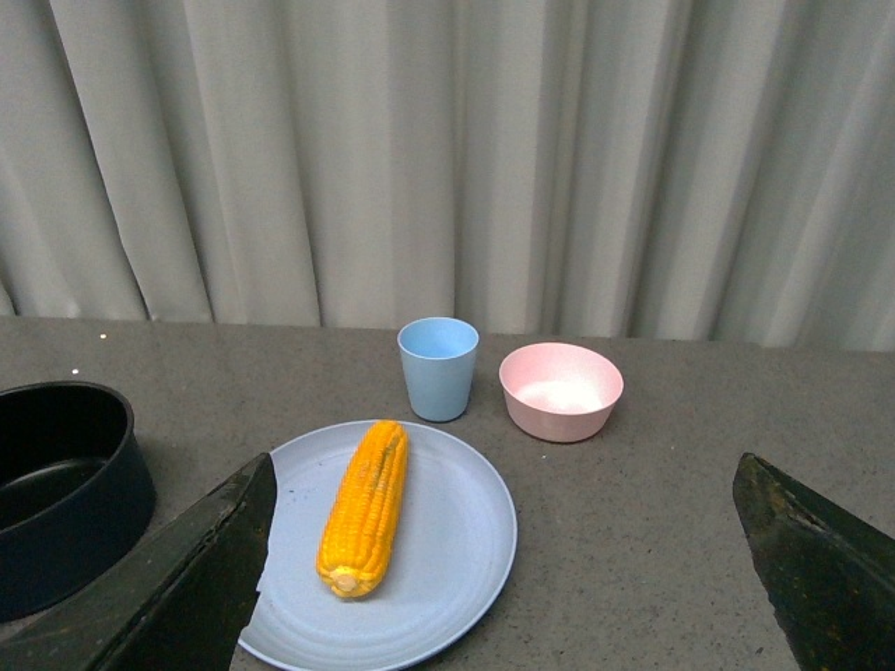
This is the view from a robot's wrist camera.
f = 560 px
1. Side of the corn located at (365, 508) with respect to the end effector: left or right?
Going by the photo, left.
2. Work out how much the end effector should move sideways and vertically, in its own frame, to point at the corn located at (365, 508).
Shift 6.7 centimeters to the left and 22.7 centimeters down.
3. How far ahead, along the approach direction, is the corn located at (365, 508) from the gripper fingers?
That'd be 20.4 centimeters.
